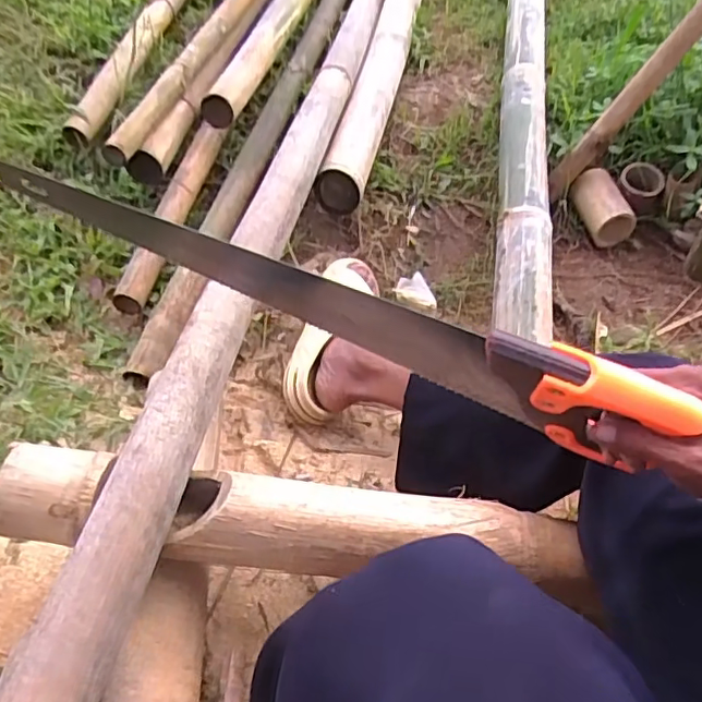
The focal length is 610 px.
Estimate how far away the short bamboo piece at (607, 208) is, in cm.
110.0
